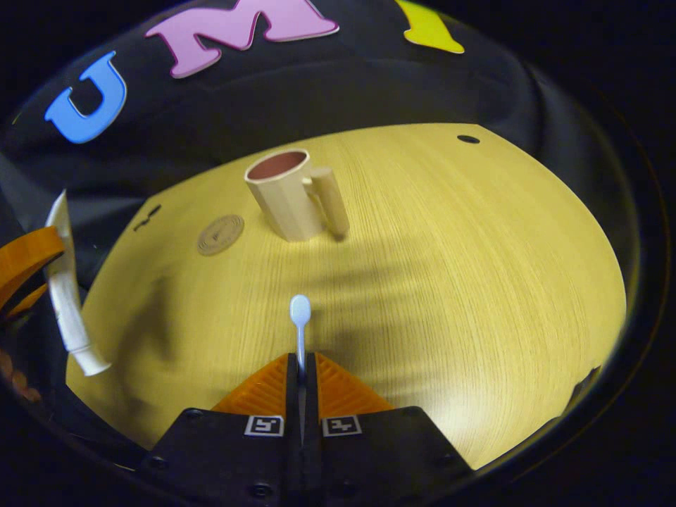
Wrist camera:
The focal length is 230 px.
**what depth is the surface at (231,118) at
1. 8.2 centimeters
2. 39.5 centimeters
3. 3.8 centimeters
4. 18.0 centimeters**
2. 39.5 centimeters

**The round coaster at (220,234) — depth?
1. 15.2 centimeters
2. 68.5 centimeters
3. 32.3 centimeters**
3. 32.3 centimeters

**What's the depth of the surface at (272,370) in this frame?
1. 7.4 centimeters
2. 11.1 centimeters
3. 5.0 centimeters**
2. 11.1 centimeters

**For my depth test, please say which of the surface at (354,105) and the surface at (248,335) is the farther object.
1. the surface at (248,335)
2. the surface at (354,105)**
2. the surface at (354,105)

